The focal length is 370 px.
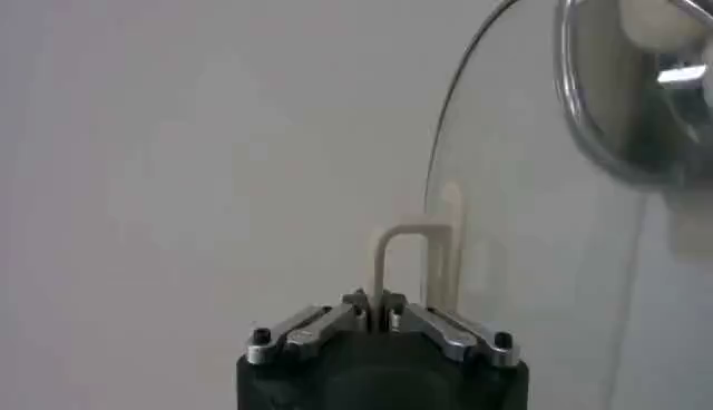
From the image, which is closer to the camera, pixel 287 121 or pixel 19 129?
pixel 287 121

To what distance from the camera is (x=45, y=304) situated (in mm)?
559

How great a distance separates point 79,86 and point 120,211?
0.186m

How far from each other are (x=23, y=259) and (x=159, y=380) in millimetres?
280

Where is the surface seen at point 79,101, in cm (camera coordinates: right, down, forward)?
(-39.4, -14.8, 52.3)

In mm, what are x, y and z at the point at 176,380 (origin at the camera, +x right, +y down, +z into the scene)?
(-266, 262, 547)

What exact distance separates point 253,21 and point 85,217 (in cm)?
37.9

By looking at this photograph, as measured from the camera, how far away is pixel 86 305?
21.67 inches

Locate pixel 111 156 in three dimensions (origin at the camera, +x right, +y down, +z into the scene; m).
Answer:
(-0.349, -0.070, 0.527)

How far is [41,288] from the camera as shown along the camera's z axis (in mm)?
558

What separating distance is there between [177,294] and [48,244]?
0.717 feet

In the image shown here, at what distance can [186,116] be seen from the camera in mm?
507

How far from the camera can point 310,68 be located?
480 millimetres

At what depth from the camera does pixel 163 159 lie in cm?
52.1

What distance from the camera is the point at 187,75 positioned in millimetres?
498

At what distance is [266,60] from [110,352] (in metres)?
0.492

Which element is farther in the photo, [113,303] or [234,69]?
[113,303]

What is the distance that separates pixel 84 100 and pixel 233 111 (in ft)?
0.733

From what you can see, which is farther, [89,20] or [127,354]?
[127,354]

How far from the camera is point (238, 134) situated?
504 mm

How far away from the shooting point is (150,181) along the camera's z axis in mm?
527
